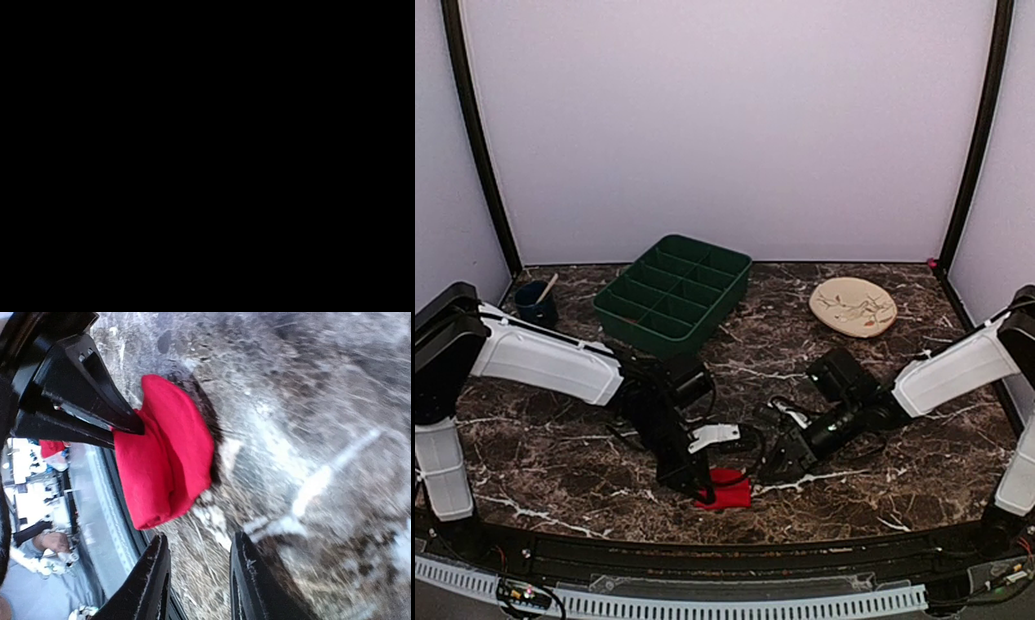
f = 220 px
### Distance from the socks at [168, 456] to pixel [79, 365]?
70 mm

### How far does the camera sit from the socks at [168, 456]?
126 mm

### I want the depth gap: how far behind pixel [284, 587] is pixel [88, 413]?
22 mm

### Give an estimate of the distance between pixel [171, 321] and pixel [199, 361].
43 mm

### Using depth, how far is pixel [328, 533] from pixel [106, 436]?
124 mm

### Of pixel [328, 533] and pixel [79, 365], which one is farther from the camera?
pixel [79, 365]

